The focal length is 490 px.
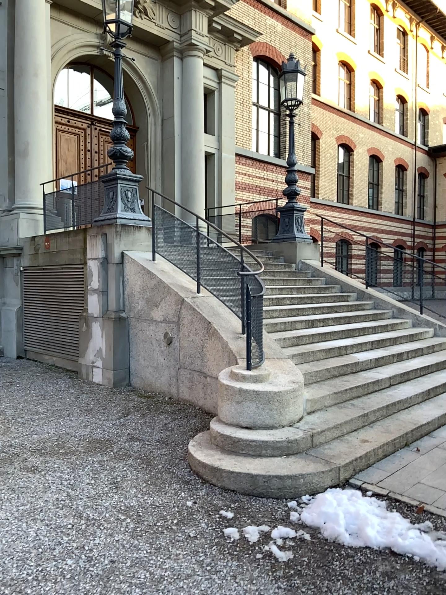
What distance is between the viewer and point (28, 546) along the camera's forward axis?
114 inches

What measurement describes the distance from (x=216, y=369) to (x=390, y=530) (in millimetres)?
2145

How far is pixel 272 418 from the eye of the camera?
4.23 meters

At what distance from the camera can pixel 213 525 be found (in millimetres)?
3170

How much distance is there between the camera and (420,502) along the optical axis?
351cm

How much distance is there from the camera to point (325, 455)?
4.00m

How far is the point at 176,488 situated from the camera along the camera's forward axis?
12.0 feet

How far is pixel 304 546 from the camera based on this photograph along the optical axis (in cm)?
297

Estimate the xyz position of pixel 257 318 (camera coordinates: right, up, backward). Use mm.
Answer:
(347, -265, -4754)

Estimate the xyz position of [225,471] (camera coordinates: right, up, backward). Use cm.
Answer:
(2, -136, -370)

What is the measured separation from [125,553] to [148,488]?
823 mm

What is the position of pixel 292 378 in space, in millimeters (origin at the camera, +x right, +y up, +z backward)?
(646, -803, -4492)

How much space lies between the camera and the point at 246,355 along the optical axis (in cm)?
466

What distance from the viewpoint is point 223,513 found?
3.32 metres
